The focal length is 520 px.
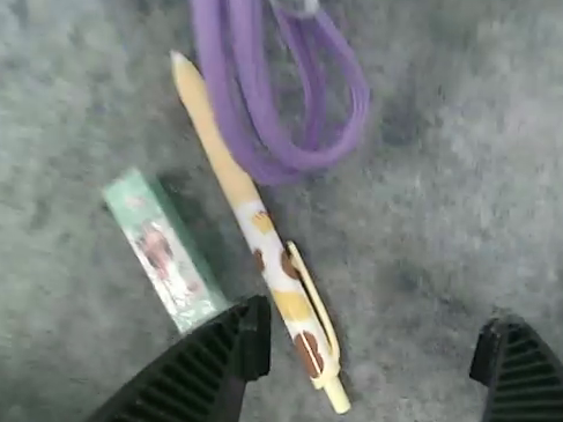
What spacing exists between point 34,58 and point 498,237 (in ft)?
0.68

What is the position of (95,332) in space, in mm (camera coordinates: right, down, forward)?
(-71, 46, 202)

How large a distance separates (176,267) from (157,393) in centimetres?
9.1

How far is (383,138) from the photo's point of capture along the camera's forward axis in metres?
0.19

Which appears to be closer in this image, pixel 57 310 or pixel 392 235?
pixel 392 235

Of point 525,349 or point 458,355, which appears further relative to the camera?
point 458,355

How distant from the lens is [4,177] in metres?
0.23

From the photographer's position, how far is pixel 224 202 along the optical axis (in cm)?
20.2

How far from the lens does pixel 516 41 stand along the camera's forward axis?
19.0 cm

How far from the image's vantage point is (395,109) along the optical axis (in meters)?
0.20

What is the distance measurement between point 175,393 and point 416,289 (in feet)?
0.35

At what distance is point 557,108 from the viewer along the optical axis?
7.12 inches

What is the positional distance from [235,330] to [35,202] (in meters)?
0.14

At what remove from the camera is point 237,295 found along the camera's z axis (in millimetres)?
193

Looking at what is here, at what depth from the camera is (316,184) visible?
0.20 m

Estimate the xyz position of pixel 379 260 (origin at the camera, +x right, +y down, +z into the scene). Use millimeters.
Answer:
(35, 18, 183)

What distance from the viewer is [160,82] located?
0.723 ft

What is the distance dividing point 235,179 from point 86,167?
6.7 cm

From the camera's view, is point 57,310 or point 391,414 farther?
point 57,310

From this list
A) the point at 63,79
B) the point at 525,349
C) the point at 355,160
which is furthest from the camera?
the point at 63,79

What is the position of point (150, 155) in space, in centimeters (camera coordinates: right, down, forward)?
(-5.2, -2.2, 21.4)

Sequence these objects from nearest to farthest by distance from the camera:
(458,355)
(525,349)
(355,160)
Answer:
(525,349), (458,355), (355,160)

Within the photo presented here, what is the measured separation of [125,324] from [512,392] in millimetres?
148
